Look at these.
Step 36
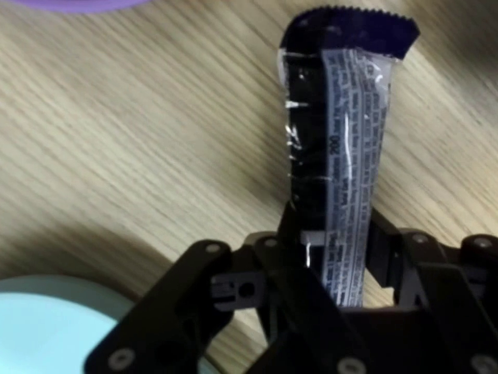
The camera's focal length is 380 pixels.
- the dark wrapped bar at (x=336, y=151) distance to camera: 5.1 inches
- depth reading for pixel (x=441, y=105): 5.9 inches
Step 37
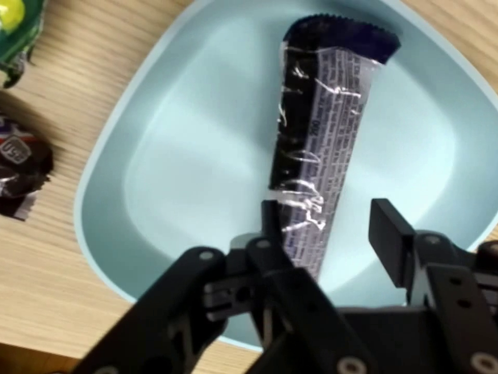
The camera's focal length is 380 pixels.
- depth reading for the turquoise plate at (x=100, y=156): 6.2 inches
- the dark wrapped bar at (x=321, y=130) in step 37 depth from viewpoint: 6.0 inches
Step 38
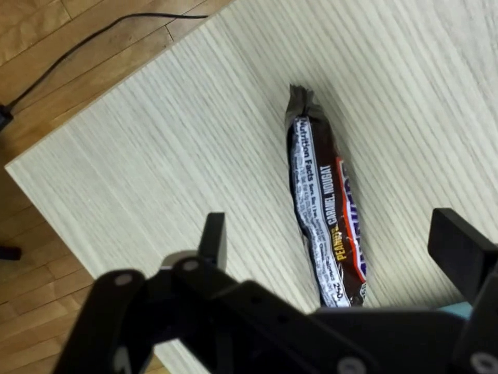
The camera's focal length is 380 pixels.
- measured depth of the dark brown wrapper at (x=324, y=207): 8.0 inches
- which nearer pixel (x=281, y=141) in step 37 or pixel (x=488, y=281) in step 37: pixel (x=488, y=281) in step 37
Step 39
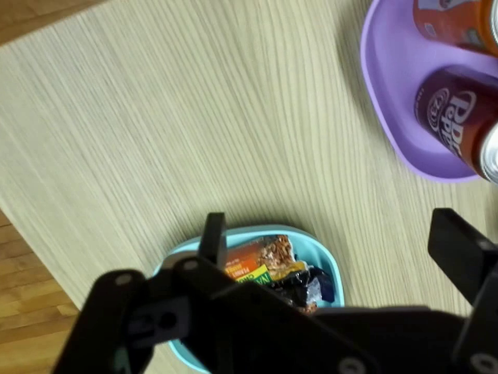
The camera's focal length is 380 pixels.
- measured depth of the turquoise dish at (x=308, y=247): 14.9 inches
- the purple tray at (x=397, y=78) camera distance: 11.9 inches
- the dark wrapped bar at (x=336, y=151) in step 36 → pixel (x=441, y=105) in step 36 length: 2.1 inches
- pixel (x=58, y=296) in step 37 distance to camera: 9.3 inches
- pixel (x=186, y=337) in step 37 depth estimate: 3.9 inches
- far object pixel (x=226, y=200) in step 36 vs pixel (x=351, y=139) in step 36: pixel (x=226, y=200) in step 36
